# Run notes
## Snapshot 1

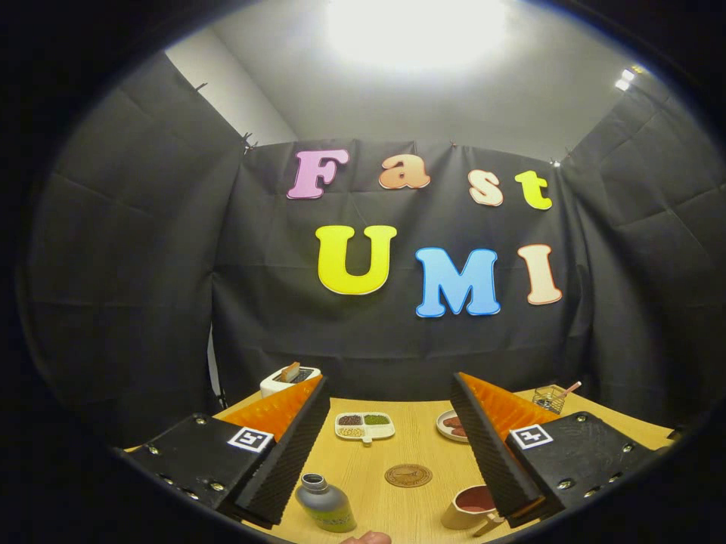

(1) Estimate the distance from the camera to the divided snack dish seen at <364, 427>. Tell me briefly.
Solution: Maybe 0.525 meters.
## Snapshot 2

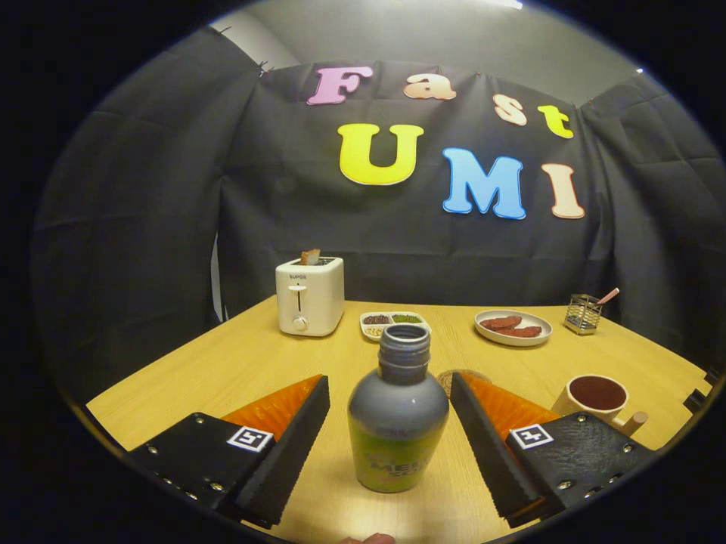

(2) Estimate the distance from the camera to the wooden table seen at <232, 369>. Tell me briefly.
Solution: I'd estimate 0.339 meters.
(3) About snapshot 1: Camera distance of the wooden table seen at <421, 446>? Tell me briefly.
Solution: I'd say 0.425 meters.
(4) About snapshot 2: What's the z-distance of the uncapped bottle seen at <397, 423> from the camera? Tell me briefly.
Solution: It's about 0.100 meters away.
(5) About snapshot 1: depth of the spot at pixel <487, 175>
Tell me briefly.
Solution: 0.997 meters from the camera.
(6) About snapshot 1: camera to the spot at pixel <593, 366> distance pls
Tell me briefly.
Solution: Estimated at 0.619 meters.
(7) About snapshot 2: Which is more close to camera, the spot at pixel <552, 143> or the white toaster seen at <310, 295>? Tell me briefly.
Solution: The nearer one is the white toaster seen at <310, 295>.
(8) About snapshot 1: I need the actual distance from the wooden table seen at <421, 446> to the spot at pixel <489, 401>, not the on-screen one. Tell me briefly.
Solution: Approximately 0.506 meters.
